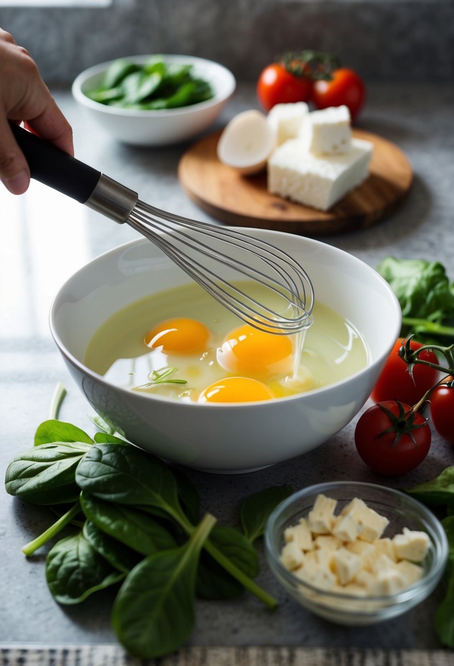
Q1. distance camera the pile of spinach leaves located at [135, 535]
A1. 58.8 centimeters

Q2. Could you check which is nearer to the camera, the metal whisk or the block of feta cheese located at [317, 173]?
A2. the metal whisk

Q3. In terms of distance from the camera, by what margin does the point at [453, 311] exceed the glass bowl located at [397, 520]?
A3. 19.9 centimeters

Q4. Where along the depth axis is the white mixing bowl located at [231, 421], counting from the camera?
A4. 59.0 centimeters

Q5. At what distance from the camera does the point at [182, 420] appear?
A5. 59.4 centimeters

Q6. How far is the point at [402, 478] from me, looking through this camera?
A6. 66.4 centimeters

Q7. i need the depth for the point at [391, 446]
A7. 64.7 centimeters

Q8. Taking depth into account, what's the distance between the glass bowl located at [397, 520] and the block of feta cheese located at [317, 173]?
A8. 41.3 centimeters

